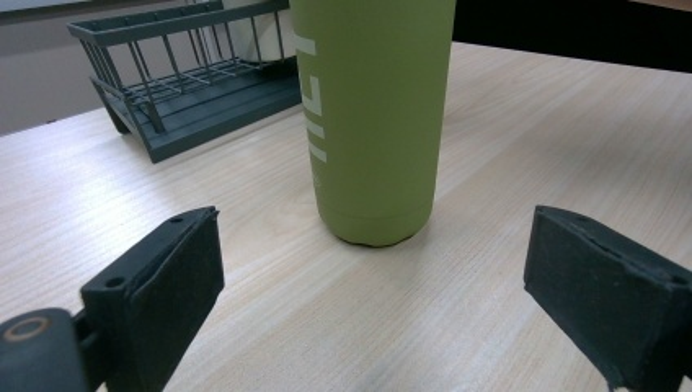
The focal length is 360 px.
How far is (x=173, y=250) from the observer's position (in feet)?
0.24

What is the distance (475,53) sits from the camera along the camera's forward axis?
50.6 centimetres

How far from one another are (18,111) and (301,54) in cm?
159.4

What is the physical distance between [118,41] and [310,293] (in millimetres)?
229

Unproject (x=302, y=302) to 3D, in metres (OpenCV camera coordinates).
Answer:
(-0.021, 0.052, 0.173)

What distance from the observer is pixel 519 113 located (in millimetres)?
330

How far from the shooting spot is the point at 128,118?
1.017 ft

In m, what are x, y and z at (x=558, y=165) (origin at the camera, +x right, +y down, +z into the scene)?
(0.153, -0.022, 0.253)

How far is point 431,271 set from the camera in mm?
182

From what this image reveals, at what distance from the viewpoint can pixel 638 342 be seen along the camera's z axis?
6.3 cm

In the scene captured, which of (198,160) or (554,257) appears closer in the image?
(554,257)

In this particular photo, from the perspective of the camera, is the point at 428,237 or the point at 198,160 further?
the point at 198,160

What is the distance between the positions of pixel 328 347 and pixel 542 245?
100mm

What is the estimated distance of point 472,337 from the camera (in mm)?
151

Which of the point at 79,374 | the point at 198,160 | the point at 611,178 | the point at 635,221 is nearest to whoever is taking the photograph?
the point at 79,374

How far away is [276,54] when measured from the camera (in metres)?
0.36

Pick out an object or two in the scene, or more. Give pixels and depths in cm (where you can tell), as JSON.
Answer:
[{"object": "rack", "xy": [183, 77]}, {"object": "bottle", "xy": [376, 123], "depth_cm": 15.2}]

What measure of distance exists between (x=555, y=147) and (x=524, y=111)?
0.236 feet
